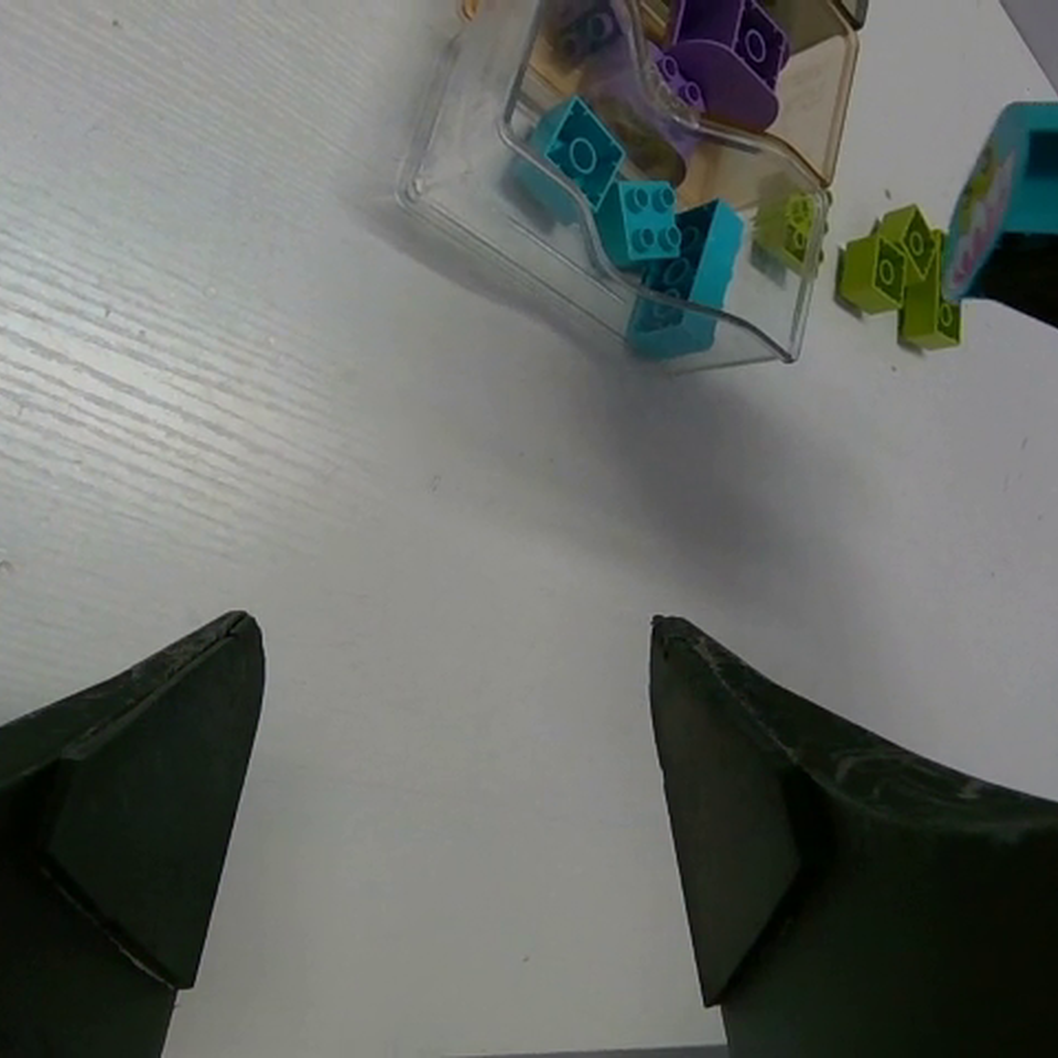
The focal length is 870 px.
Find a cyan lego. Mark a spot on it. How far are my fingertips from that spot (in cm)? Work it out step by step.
Where the fingertips would meet: at (452, 635), depth ≈ 14.9 cm
Cyan lego: at (635, 219), depth ≈ 35.3 cm
Ahead = object depth - fingertip depth = 35.3 - 14.9 = 20.4 cm
Right of the fingertips ≈ 6.7 cm
Down from the fingertips ≈ -14.7 cm
Straight-line distance = √(ahead² + right² + down²) = √(20.4² + 6.7² + (-14.7)²) = 26.0 cm
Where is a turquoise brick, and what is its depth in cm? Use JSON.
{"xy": [571, 137], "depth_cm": 33.7}
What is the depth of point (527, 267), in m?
0.346
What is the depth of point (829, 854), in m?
0.071
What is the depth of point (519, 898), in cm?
34.0
